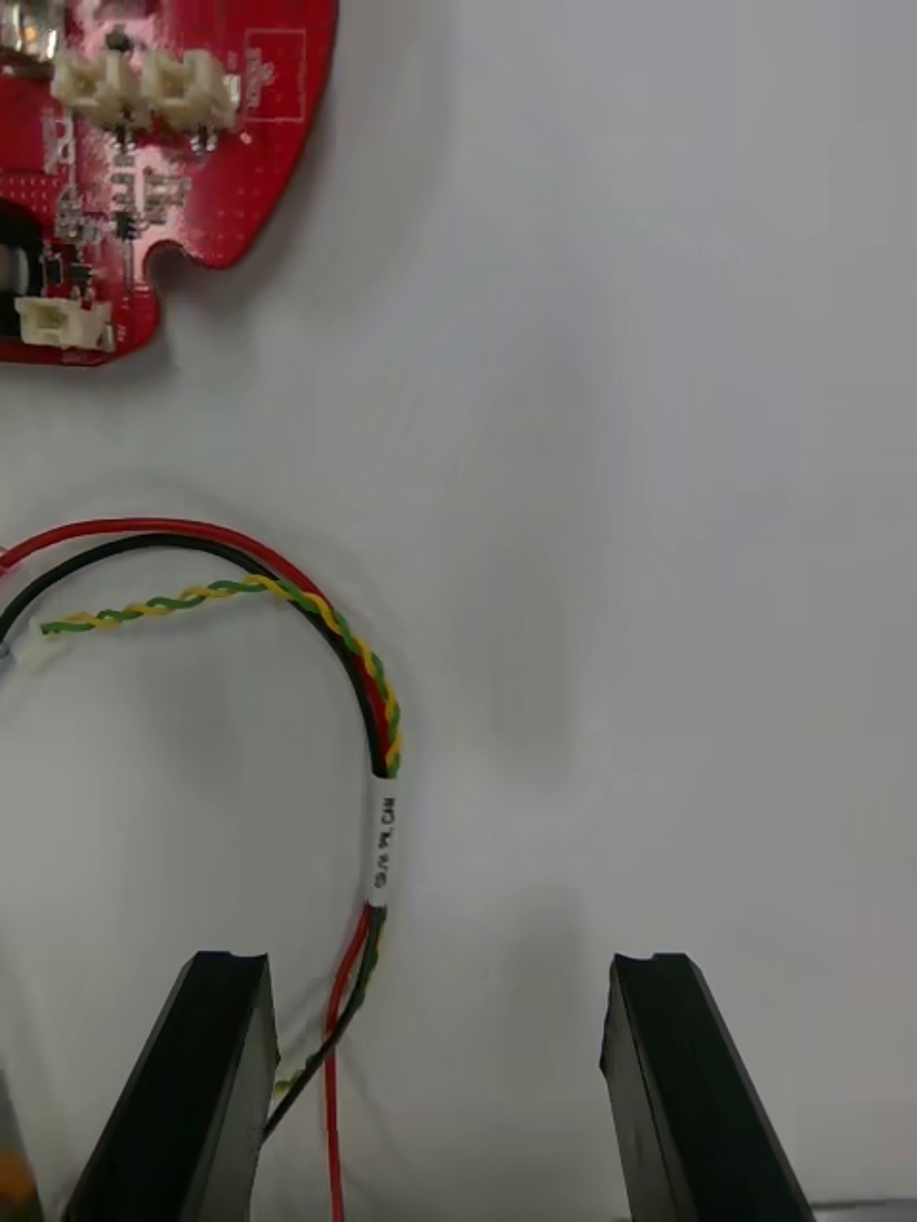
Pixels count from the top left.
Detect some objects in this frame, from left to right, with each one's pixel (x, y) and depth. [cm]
red circuit board: [102, 201]; 9.3 cm
wire cable harness: [268, 571]; 11.7 cm

